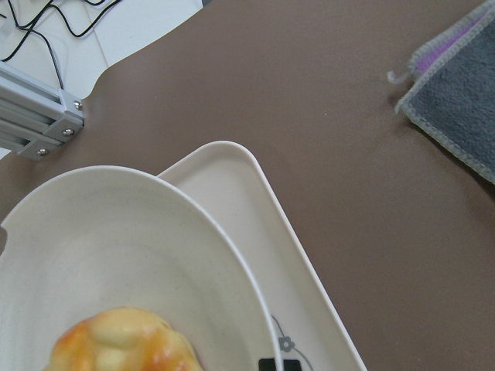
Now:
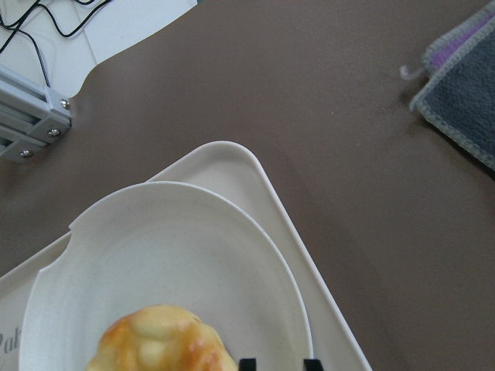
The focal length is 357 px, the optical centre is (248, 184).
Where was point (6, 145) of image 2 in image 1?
[24, 144]
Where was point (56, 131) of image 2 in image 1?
[70, 130]
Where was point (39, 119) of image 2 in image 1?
[54, 120]
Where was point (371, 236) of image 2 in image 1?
[359, 230]
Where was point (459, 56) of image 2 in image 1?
[442, 62]
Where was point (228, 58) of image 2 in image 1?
[229, 62]
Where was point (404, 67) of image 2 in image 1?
[390, 72]
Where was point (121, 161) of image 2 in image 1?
[130, 159]
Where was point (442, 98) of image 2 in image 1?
[426, 101]
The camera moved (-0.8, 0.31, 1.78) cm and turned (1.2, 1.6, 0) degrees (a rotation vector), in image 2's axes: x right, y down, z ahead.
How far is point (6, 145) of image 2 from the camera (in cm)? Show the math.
In image 1: (24, 144)
Lens distortion: small
Corrected for the turn = (24, 144) rotated by (-1.2, -1.6, 0) degrees = (10, 151)
Disparity in y = 151 - 145 = 6 px, too small to triangulate
Depth by eye ≈ 29.6 cm
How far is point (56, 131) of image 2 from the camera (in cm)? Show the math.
In image 1: (70, 130)
Lens distortion: small
Corrected for the turn = (70, 130) rotated by (-1.2, -1.6, 0) degrees = (58, 137)
Disparity in y = 137 - 131 = 6 px, too small to triangulate
Depth by eye ≈ 30.0 cm
